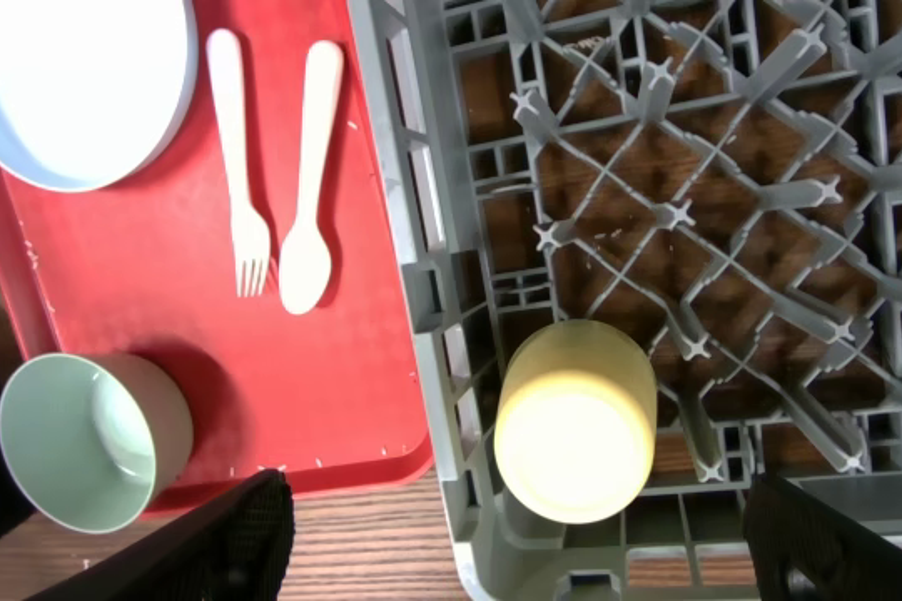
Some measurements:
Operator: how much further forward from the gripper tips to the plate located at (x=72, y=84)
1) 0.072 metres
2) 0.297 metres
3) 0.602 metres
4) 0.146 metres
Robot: 2) 0.297 metres
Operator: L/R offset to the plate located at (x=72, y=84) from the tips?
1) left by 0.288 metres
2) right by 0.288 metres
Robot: 1) left by 0.288 metres
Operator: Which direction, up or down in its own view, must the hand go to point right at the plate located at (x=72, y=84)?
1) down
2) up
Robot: 2) up
